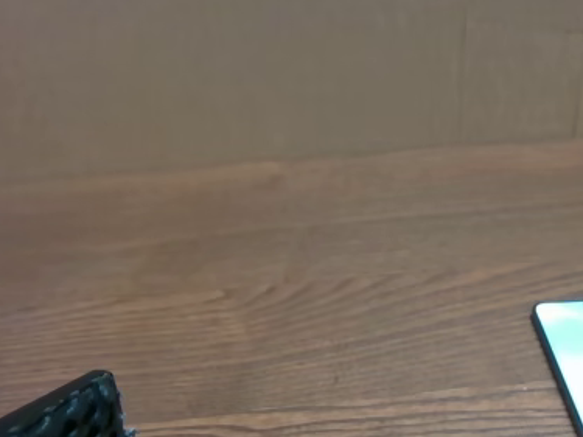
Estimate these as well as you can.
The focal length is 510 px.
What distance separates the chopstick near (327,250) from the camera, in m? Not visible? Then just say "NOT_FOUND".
NOT_FOUND
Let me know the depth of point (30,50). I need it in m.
0.586 m
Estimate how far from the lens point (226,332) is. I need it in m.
0.369 m
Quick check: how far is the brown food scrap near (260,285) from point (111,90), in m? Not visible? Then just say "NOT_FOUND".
NOT_FOUND
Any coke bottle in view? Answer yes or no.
No
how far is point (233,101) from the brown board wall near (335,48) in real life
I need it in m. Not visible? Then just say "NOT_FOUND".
0.131 m
